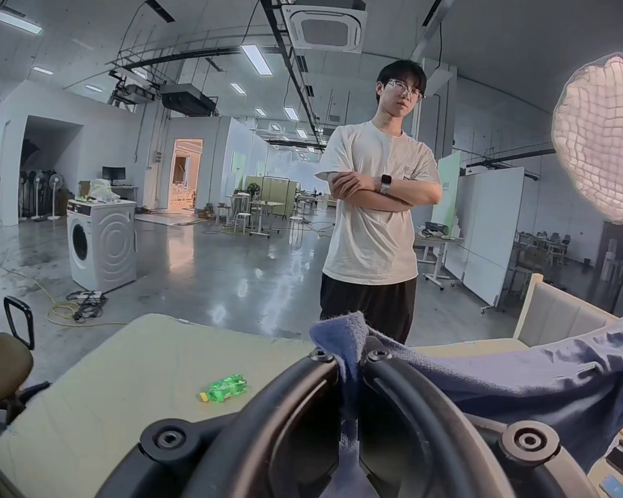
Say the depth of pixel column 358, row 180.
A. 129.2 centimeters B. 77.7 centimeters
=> B. 77.7 centimeters
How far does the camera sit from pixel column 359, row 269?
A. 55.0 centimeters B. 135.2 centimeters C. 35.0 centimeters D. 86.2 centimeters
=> D. 86.2 centimeters
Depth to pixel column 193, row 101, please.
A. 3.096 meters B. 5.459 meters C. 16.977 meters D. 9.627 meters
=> B. 5.459 meters
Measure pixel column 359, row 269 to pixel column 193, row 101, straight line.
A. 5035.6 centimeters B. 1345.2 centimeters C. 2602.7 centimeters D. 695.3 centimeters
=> D. 695.3 centimeters
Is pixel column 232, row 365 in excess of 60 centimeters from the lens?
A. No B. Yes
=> B. Yes
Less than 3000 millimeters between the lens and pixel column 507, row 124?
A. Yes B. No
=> B. No
